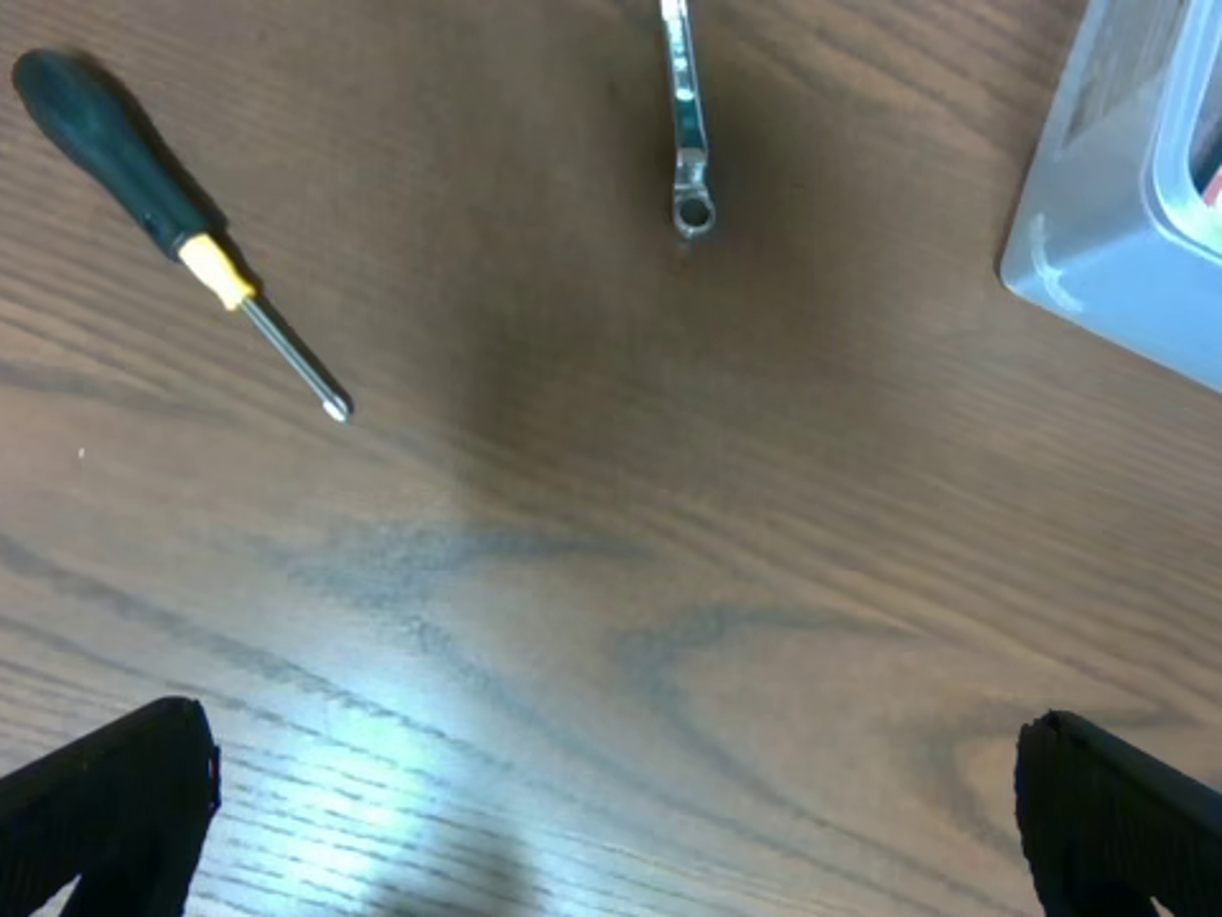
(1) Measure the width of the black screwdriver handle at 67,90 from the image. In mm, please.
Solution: 22
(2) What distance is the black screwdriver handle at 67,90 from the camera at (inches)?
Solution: 10.1
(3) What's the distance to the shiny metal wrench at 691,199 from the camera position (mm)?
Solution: 292
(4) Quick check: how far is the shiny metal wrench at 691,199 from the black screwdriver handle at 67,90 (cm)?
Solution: 20.3
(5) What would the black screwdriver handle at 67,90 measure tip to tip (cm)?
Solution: 7.7
